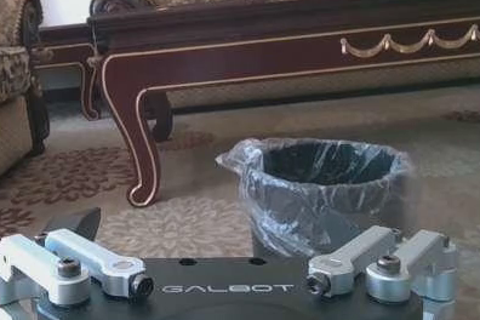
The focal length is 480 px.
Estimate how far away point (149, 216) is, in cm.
121.0
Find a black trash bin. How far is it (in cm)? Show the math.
Pixel: (310, 192)
Edges: (240, 197), (417, 197)
Size in pixels = 417 - 240 = 177 px
Physical size ≈ 22.4 cm
Distance = focal length × physical size / size in pixels = 480 × 22.4 / 177 = 60.7 cm
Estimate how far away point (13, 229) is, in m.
1.213
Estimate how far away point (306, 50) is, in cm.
120.0
